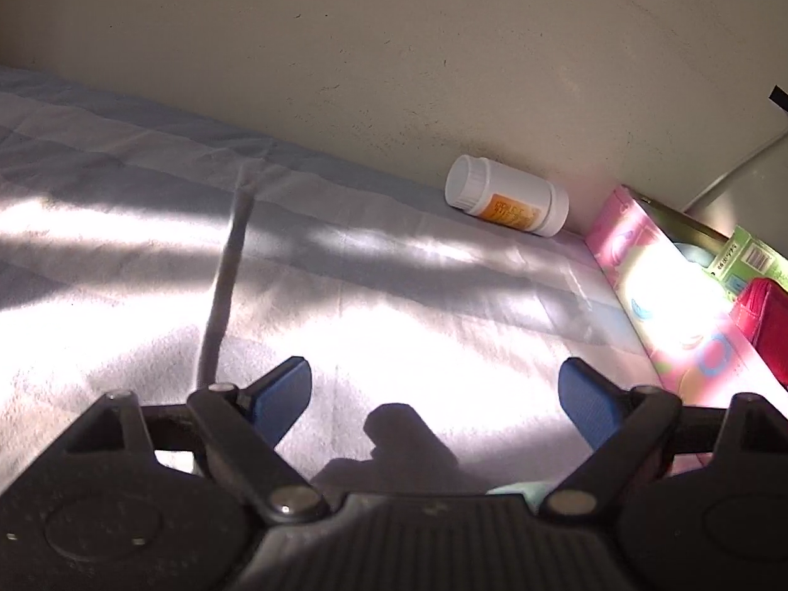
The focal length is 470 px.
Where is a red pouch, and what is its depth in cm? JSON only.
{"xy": [775, 332], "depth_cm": 29.7}
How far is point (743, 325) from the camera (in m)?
0.313
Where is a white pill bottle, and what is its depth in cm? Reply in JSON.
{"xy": [508, 205], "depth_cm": 38.8}
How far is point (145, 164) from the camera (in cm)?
26.5
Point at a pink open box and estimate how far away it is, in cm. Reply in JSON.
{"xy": [684, 303], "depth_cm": 30.0}
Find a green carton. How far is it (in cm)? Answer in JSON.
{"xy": [760, 263], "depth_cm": 35.5}
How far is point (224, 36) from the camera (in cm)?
32.6
